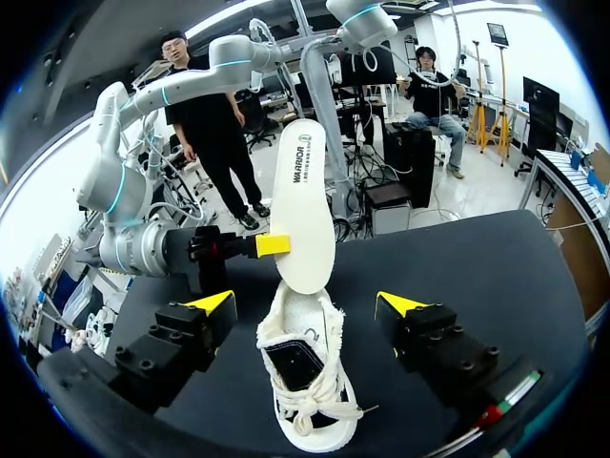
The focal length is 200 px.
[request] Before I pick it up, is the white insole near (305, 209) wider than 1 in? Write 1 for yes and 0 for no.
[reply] 1
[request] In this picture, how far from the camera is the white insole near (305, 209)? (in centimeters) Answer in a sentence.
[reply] The range from the camera to the white insole near (305, 209) is 24.6 cm.
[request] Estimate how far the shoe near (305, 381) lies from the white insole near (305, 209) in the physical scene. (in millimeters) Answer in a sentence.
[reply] The 3D distance between the white insole near (305, 209) and the shoe near (305, 381) comes to 195 mm.
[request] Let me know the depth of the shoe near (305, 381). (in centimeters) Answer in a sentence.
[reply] In camera coordinates, the shoe near (305, 381) has a depth of 15.3 cm.
